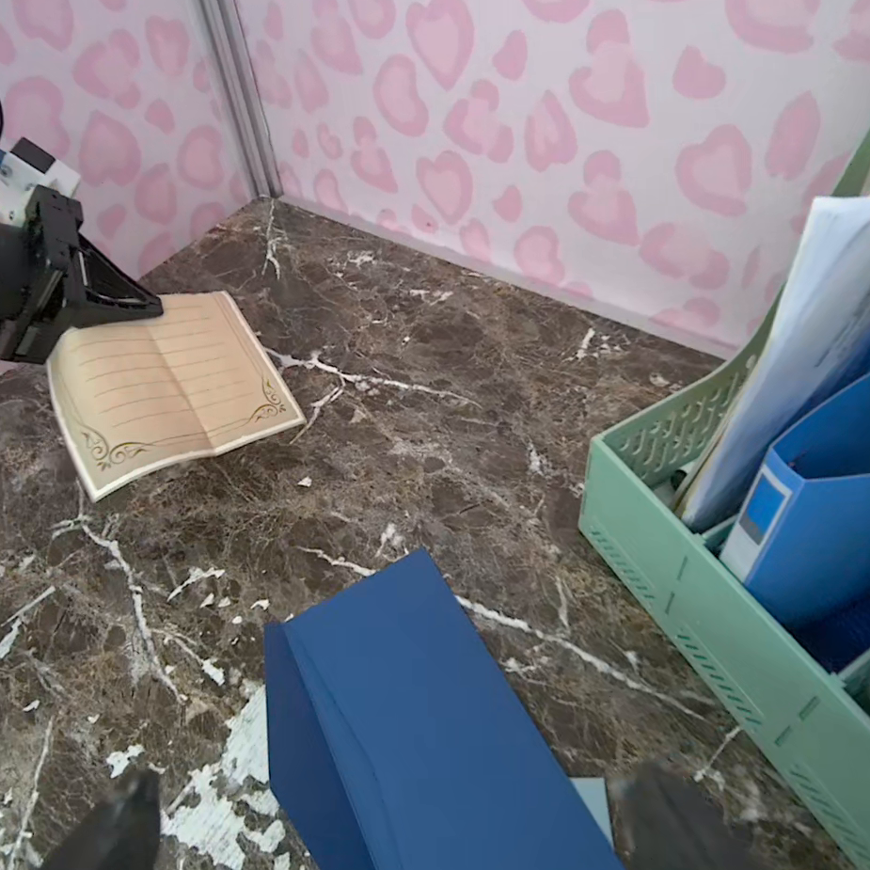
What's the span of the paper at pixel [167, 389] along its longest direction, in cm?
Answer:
15.3 cm.
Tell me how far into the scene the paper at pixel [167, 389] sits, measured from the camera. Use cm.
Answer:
43.6 cm.
